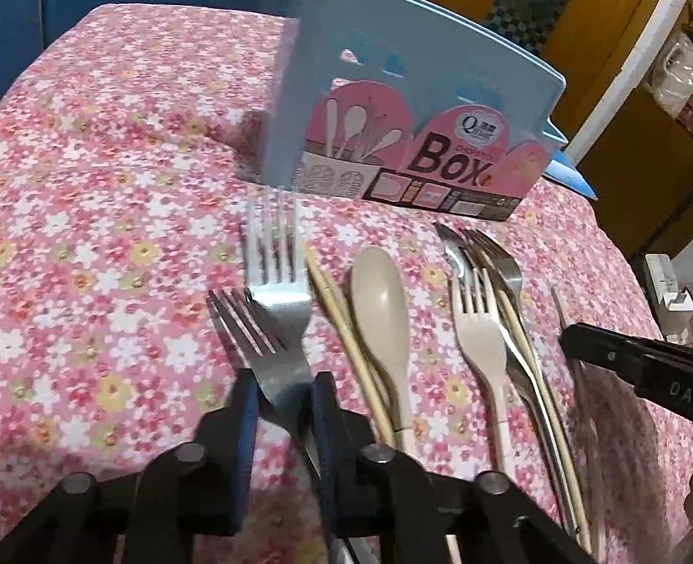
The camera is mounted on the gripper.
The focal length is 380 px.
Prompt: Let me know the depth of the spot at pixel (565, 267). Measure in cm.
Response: From the viewpoint of this photo, the spot at pixel (565, 267) is 25.5 cm away.

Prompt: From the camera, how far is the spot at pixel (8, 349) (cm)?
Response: The distance from the camera to the spot at pixel (8, 349) is 9.3 cm.

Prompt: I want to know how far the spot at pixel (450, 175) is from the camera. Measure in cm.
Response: The spot at pixel (450, 175) lies at roughly 20.5 cm from the camera.

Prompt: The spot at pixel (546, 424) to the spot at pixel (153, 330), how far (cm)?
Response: Taking depth into account, the spot at pixel (546, 424) and the spot at pixel (153, 330) are 18.0 cm apart.

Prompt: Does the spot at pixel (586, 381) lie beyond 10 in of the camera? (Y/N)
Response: N

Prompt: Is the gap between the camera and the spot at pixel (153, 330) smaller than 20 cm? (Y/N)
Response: Y

